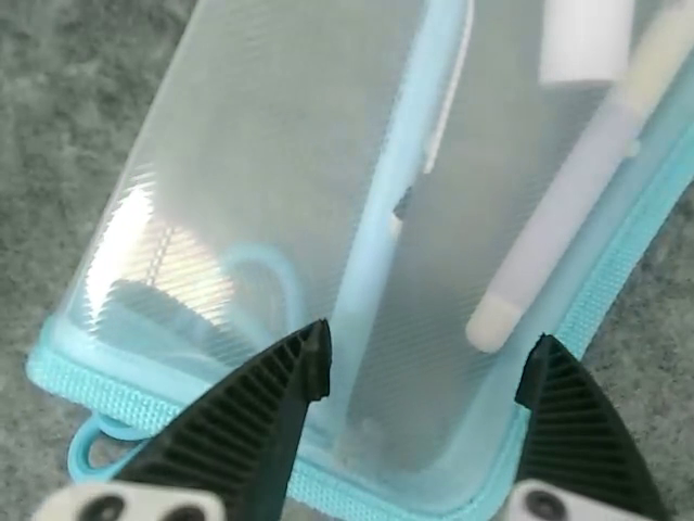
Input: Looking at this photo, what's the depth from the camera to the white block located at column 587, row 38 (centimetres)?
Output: 13.0 centimeters
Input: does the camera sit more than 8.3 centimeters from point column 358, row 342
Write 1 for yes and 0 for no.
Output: 1
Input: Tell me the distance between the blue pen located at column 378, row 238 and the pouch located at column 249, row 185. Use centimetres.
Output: 3.8 centimeters
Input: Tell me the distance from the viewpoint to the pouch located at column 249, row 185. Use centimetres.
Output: 13.3 centimeters
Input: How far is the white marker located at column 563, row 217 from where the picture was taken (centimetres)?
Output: 14.0 centimeters
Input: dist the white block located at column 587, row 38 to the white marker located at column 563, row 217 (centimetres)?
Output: 4.8 centimeters
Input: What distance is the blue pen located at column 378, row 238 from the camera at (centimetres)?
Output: 13.8 centimeters
